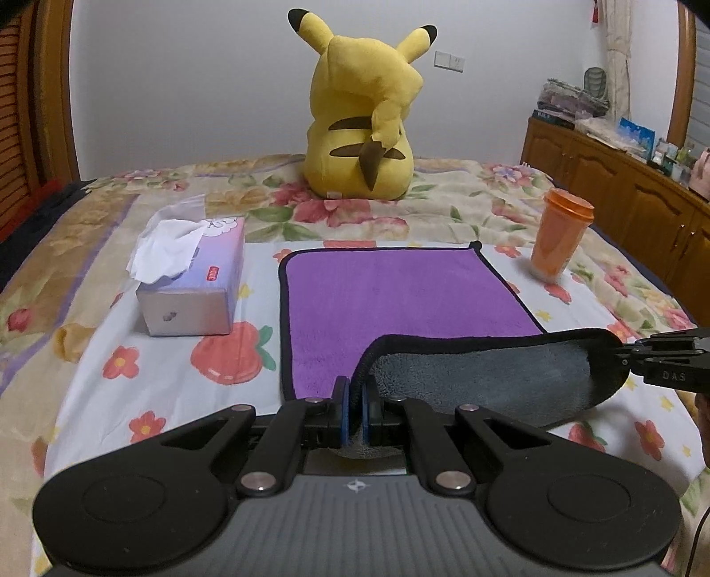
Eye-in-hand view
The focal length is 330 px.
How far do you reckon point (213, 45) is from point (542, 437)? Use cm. 172 centimeters
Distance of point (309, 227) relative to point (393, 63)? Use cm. 35 centimeters
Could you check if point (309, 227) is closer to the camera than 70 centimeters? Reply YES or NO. YES
